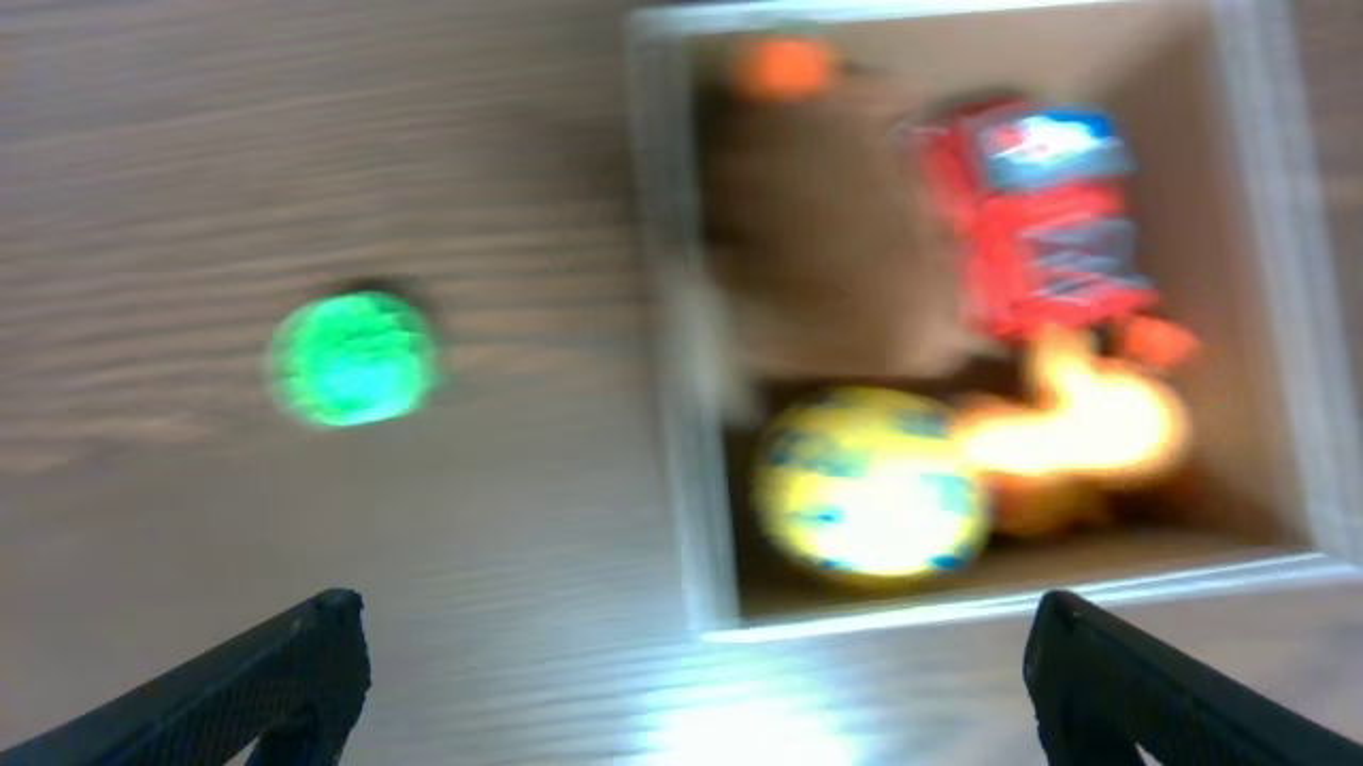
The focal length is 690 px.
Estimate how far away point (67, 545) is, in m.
0.29
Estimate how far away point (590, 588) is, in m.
0.29
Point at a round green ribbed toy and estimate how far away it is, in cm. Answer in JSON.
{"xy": [352, 350], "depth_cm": 26.9}
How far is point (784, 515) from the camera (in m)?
0.24
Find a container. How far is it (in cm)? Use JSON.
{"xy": [1180, 62], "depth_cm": 23.5}
